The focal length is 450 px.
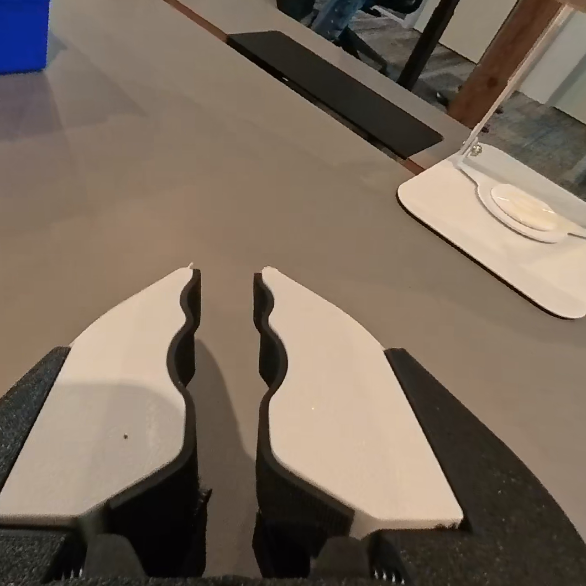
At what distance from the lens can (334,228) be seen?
0.335 meters

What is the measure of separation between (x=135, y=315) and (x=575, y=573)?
0.282 ft

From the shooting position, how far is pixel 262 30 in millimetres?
565

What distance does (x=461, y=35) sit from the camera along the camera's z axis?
3565mm

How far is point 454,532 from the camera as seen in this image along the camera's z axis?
0.208 feet

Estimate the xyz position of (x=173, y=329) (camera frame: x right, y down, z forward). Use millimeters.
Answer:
(-27, 8, 95)

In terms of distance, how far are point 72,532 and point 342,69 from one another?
23.33 inches

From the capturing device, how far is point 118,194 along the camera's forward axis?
0.275 metres

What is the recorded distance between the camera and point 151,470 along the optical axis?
0.212 feet

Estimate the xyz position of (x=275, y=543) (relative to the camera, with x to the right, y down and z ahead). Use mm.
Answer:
(-8, 99, 173)

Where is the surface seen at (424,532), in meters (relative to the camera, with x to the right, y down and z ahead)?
(0.017, 0.033, 0.063)

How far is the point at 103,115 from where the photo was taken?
1.068ft

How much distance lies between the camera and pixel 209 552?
16.2 cm

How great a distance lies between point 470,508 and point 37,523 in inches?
2.39

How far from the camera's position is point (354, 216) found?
35.4cm
